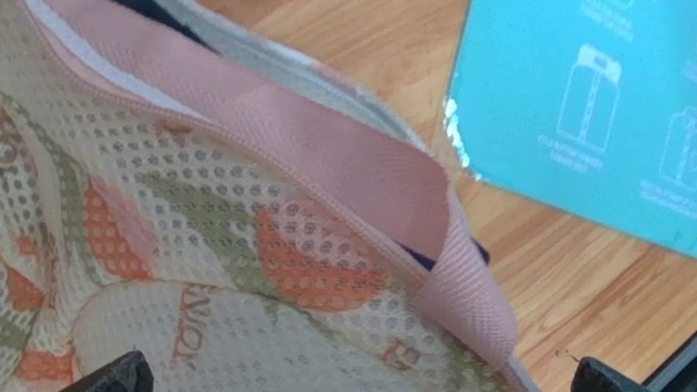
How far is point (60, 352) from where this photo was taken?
20.2 centimetres

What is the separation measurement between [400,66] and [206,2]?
0.271ft

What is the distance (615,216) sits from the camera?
382 mm

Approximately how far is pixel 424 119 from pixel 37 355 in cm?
17.6

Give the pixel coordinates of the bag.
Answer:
(49,250)

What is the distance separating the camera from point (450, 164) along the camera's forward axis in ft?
1.056

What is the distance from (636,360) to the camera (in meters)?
0.404

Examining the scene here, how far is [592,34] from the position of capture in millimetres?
362

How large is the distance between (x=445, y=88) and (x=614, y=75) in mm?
106

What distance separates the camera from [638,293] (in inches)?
15.74

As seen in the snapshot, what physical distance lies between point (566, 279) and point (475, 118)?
100 mm

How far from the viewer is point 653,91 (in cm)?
39.1

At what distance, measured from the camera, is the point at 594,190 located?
372 mm

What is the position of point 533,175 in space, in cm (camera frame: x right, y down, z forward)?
(8.6, -0.9, 34.9)

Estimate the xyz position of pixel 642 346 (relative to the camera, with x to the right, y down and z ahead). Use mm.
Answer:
(163, 83, 406)
